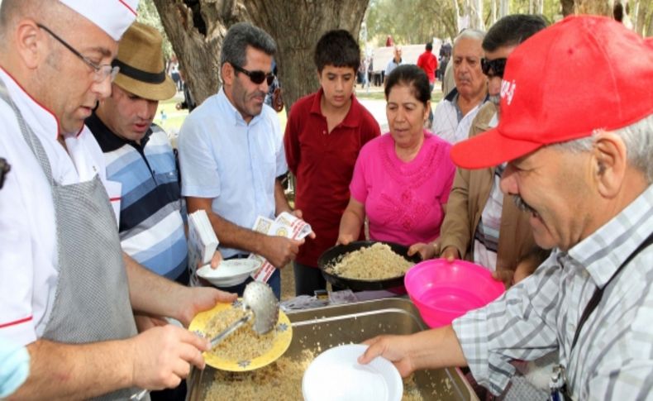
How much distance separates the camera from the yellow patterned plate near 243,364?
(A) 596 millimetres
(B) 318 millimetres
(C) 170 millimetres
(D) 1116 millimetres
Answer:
(D)
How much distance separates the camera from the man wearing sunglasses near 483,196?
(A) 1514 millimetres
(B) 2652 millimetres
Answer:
(A)
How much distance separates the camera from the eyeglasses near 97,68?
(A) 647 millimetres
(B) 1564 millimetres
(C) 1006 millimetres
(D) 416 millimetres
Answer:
(C)
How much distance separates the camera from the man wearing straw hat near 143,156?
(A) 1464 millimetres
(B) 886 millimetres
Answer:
(A)
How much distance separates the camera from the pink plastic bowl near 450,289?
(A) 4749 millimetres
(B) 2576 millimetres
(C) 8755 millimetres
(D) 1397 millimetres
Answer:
(D)
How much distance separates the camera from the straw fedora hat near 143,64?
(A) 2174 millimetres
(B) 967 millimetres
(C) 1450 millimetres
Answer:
(C)
